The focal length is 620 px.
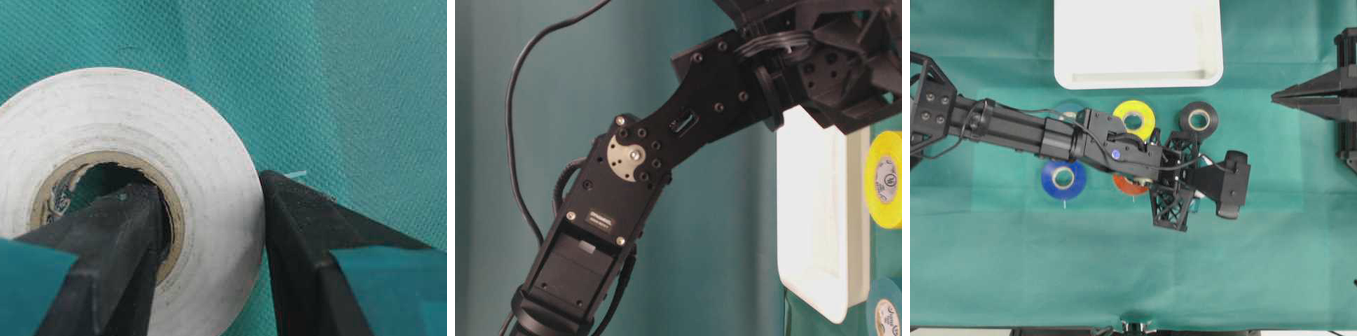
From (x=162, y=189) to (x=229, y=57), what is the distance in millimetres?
42

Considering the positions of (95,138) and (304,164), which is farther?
(304,164)

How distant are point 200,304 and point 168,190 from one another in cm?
3.0

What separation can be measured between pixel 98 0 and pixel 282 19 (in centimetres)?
4.8

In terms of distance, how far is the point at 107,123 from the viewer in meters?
0.142

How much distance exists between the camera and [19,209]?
143 millimetres

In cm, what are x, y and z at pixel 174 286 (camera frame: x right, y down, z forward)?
(-1.2, 2.8, 15.0)

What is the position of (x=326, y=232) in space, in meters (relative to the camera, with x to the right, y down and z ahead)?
(0.017, 0.010, 0.101)

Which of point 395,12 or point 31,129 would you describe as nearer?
point 31,129

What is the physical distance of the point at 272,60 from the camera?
0.164m

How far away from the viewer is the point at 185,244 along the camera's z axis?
148 mm

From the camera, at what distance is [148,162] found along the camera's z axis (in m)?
0.143

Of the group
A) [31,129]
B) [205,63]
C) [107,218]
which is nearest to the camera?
[107,218]

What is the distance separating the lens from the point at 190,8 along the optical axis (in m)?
0.161

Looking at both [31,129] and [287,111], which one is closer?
[31,129]

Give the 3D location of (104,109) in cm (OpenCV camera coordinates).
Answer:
(-2.7, -1.3, 14.2)

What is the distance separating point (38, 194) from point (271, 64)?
0.068 meters

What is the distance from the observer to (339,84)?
167 millimetres

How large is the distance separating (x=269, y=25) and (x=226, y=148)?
0.128 feet

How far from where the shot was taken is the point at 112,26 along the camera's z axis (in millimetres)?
159

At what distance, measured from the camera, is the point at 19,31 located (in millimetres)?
158

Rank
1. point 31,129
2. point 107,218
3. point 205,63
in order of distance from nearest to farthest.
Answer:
point 107,218 → point 31,129 → point 205,63

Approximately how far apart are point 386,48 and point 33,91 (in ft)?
0.302
